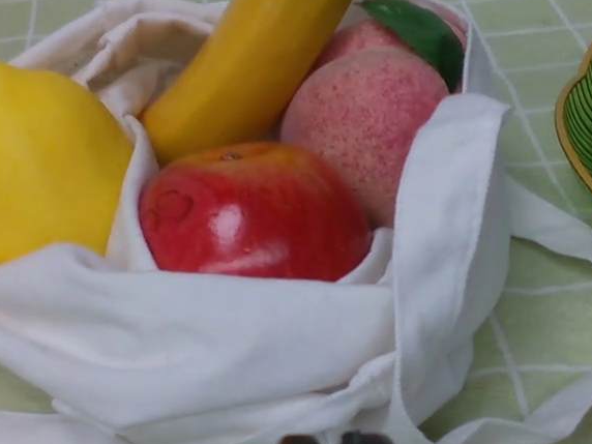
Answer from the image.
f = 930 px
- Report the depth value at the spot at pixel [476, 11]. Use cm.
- Around 48.9 cm
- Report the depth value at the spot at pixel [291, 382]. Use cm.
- Around 23.5 cm
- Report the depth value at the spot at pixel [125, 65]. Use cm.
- Around 34.1 cm
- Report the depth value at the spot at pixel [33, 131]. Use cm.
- Around 28.2 cm
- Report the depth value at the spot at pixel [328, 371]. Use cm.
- Around 23.6 cm
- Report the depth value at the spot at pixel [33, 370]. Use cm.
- Around 25.0 cm
